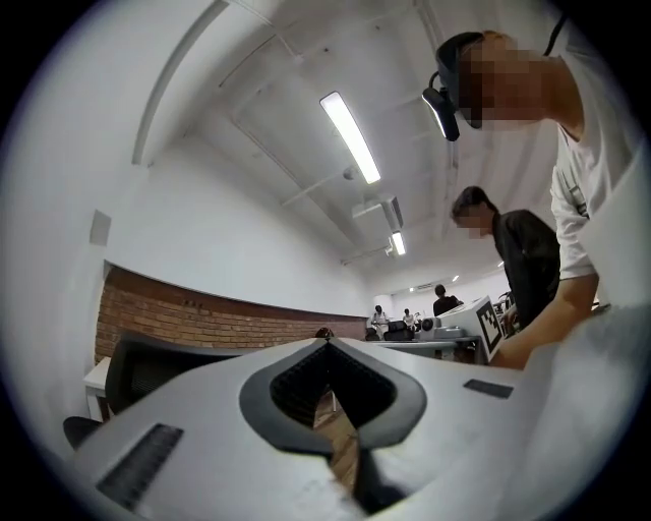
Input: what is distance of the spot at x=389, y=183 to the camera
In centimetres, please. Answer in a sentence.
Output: The spot at x=389, y=183 is at a depth of 274.2 centimetres.
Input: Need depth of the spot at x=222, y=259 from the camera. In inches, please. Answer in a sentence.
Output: The distance from the camera to the spot at x=222, y=259 is 56.9 inches.
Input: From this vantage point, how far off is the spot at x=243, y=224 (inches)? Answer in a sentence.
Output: From where the picture was taken, the spot at x=243, y=224 is about 70.7 inches away.
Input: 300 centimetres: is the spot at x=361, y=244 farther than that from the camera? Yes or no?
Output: Yes
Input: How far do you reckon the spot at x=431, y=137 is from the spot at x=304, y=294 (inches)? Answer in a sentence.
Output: A string stretched from the spot at x=431, y=137 to the spot at x=304, y=294 would measure 137.1 inches.
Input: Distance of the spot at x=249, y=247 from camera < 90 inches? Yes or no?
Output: Yes
